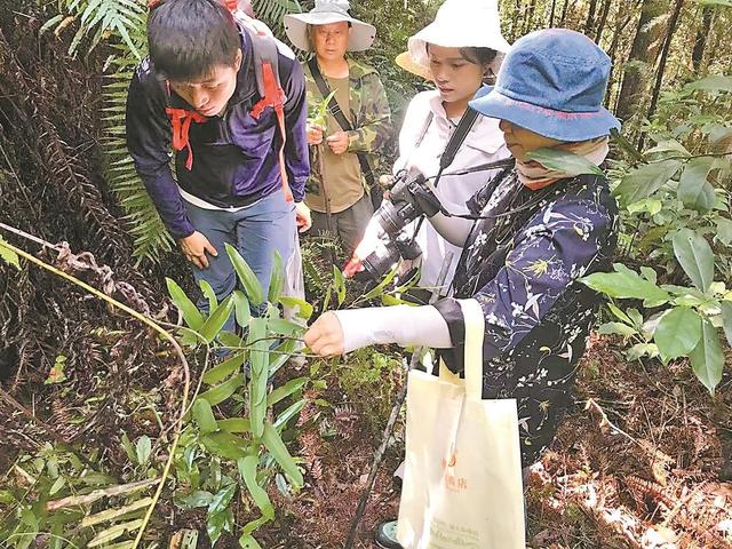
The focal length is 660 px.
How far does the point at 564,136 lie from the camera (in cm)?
136

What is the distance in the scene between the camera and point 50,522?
4.47ft

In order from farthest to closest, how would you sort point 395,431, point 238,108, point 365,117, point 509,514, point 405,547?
point 365,117 → point 395,431 → point 238,108 → point 405,547 → point 509,514

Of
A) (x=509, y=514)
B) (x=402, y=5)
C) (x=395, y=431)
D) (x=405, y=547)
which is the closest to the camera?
(x=509, y=514)

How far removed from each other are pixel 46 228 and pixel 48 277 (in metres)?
0.25

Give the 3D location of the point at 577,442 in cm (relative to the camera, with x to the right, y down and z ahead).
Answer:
(87, 69, 270)

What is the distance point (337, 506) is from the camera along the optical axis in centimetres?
225

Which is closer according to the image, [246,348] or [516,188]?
[246,348]

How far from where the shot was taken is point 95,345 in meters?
2.12

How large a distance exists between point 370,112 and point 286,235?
96 centimetres

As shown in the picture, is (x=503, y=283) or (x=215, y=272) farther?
(x=215, y=272)

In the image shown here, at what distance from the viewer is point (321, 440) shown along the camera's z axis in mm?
2531

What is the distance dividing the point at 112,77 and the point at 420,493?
2069 millimetres

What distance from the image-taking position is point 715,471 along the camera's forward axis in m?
2.54

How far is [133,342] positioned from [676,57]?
181 inches

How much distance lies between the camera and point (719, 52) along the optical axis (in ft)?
13.7

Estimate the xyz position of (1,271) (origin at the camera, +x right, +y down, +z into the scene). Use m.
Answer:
(-1.29, -0.01, 2.34)

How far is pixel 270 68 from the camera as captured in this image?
7.16 feet

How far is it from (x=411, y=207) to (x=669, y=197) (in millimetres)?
1456

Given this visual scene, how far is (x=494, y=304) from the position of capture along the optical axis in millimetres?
1329

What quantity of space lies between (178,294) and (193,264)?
44.8 inches

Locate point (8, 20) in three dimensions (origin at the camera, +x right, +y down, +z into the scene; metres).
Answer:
(-1.35, -0.96, 2.49)
